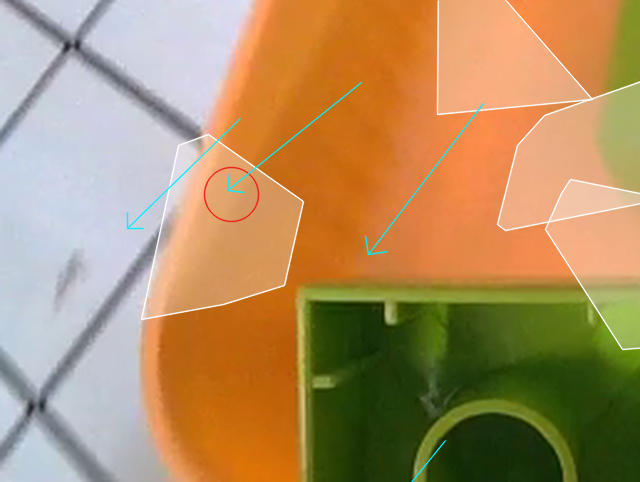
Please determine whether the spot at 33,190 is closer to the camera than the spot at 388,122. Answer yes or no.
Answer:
No.
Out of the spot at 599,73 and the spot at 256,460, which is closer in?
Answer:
The spot at 256,460.
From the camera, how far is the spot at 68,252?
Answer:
35.2 centimeters.
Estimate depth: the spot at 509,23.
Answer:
28.6 centimeters.
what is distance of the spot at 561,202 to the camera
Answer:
25.7 centimeters.
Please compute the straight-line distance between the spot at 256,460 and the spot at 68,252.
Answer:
15.0 centimeters.
